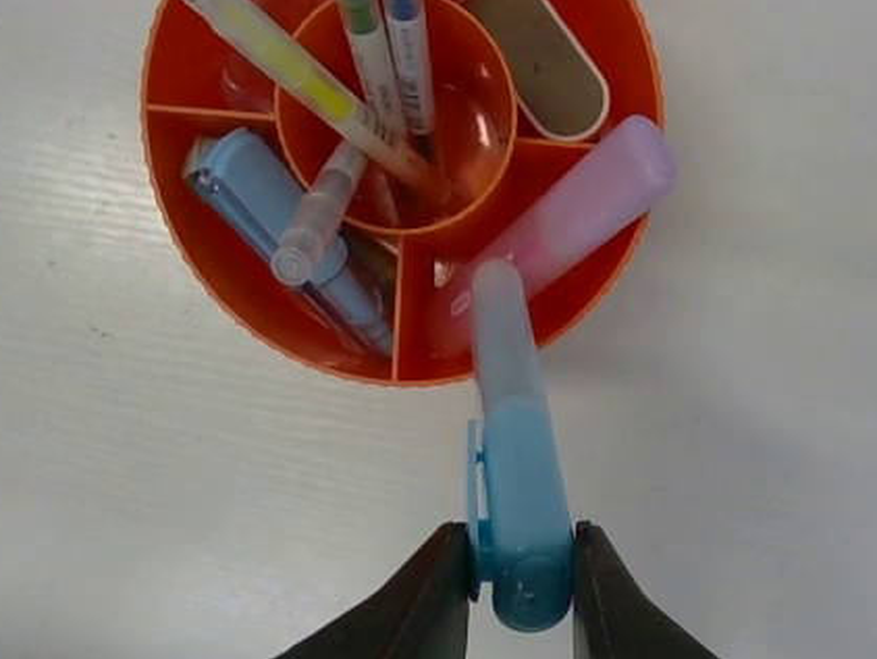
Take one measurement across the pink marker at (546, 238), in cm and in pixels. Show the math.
Real size ≈ 2.1 cm
Endpoints: (525, 214), (571, 268)
Size in the image = √((571 − 525)² + (268 − 214)²) = 71 px
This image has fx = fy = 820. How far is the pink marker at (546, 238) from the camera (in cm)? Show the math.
Distance from the camera = focal length × real size / size in the image = 820 × 2.1 / 71 = 24.3 cm
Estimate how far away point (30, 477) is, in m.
0.334
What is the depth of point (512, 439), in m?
0.158
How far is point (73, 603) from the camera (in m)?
0.345
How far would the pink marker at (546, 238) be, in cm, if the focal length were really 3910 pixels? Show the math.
Distance from the camera = focal length × real size / size in the image = 3910 × 2.1 / 71 = 115.6 cm
